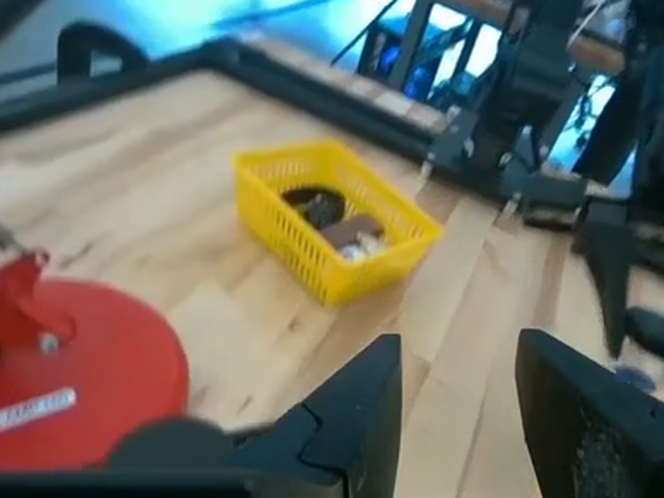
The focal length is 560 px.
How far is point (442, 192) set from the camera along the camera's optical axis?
0.623 m

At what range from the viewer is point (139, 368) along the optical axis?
0.319 m

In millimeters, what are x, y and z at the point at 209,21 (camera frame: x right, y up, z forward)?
(-685, 1302, 3313)

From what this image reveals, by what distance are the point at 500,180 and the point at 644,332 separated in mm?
354

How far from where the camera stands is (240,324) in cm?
39.8

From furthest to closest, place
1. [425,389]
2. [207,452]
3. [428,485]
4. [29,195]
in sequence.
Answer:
[29,195] → [425,389] → [428,485] → [207,452]

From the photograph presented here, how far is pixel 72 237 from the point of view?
1.409ft

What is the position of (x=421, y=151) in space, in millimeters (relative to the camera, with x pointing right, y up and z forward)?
(108, 116, 655)

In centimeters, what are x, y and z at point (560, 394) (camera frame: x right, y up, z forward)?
(3.4, -2.2, 7.8)

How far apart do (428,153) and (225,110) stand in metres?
0.235

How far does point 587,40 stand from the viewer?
63.65 inches

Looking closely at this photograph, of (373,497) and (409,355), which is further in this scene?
(409,355)

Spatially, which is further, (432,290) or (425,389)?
(432,290)

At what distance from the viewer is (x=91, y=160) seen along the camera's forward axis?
1.675 feet

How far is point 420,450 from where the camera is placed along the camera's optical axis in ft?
1.131

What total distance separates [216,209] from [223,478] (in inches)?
18.53

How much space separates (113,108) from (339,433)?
58.8 centimetres

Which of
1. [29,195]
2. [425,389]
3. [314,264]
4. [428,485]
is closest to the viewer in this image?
[428,485]

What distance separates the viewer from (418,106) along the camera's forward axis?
2.610 ft

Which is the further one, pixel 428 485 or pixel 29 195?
pixel 29 195

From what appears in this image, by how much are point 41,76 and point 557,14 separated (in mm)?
2325

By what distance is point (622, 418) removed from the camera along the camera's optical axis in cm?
6.4

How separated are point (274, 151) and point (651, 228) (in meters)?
0.307
